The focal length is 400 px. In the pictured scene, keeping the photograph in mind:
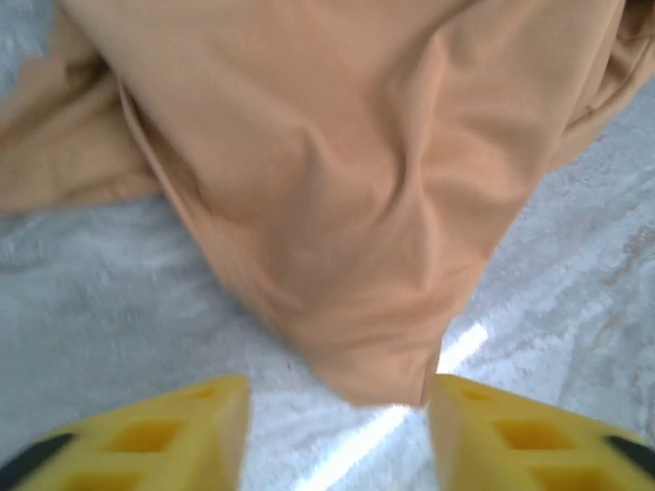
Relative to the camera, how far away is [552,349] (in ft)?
0.685

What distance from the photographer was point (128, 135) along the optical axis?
166 mm

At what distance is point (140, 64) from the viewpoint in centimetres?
13.9

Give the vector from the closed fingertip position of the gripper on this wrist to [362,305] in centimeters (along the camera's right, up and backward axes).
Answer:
(1.0, 1.3, -5.9)

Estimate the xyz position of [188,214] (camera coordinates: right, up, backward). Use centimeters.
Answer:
(-5.4, 1.2, -15.1)

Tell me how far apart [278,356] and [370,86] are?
0.116 metres

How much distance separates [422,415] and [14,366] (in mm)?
167

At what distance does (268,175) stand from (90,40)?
0.079 metres

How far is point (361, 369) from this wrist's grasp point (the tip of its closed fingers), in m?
0.069

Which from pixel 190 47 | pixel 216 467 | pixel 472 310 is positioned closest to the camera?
pixel 216 467

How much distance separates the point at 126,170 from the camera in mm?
166

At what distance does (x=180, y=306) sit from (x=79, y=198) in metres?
0.060

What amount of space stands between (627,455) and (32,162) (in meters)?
0.204

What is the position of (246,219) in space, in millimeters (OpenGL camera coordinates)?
(-33, 10, -154)

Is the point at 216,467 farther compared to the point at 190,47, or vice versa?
the point at 190,47

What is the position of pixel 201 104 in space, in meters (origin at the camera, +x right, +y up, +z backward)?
(-0.047, 0.050, -0.141)

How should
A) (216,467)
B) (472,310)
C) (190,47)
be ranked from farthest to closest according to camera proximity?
(472,310)
(190,47)
(216,467)

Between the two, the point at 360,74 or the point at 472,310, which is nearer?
the point at 360,74

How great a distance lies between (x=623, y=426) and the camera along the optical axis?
21.2 centimetres

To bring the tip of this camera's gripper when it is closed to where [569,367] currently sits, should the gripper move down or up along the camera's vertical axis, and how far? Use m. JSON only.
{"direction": "down", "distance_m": 0.029}

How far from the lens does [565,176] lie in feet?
0.758

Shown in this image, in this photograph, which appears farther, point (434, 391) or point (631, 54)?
point (631, 54)

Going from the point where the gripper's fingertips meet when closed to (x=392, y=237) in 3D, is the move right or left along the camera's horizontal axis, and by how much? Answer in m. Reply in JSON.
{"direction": "right", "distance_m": 0.020}

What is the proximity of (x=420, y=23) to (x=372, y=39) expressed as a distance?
0.021m

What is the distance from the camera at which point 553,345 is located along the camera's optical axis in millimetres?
209

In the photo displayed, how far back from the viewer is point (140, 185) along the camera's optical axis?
6.57 inches

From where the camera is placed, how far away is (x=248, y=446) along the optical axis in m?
0.163
